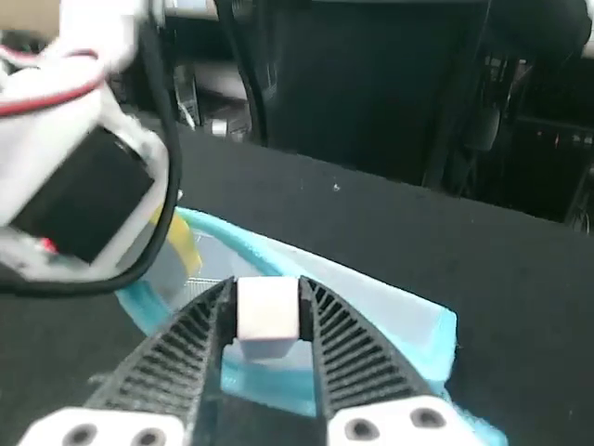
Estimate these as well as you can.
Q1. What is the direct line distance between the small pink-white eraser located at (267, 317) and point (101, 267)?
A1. 5.4 cm

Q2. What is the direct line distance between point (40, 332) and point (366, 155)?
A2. 56.1 cm

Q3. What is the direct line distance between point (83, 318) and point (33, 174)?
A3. 22.6 cm

